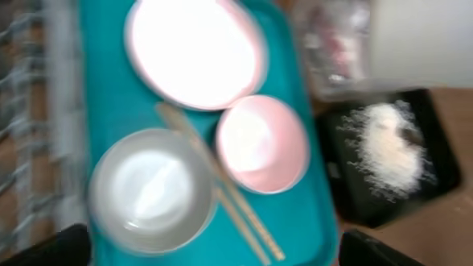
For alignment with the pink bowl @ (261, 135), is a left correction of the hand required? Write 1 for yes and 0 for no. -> 0
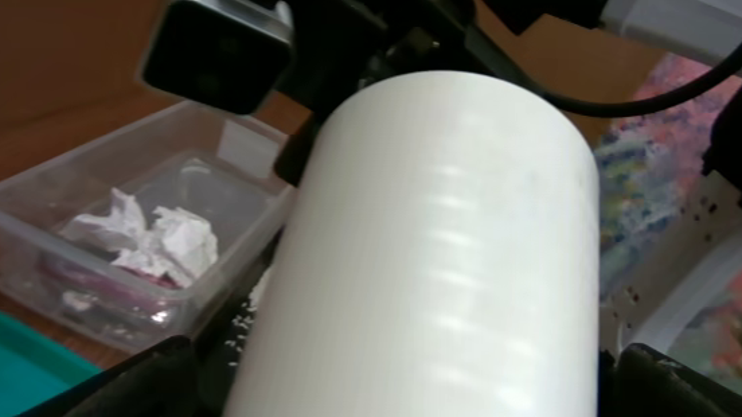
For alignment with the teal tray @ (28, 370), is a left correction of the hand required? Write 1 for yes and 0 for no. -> 1
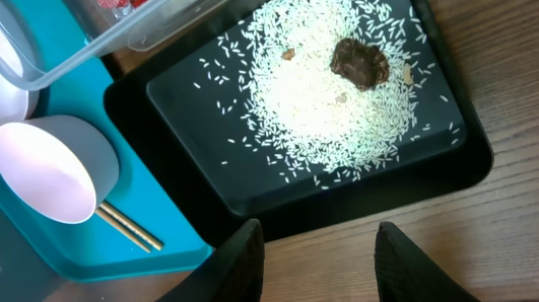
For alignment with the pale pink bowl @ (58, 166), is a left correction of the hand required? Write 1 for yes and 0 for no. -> 1
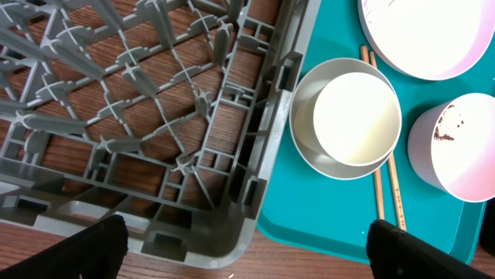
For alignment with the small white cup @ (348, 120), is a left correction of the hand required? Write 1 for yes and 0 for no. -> 0
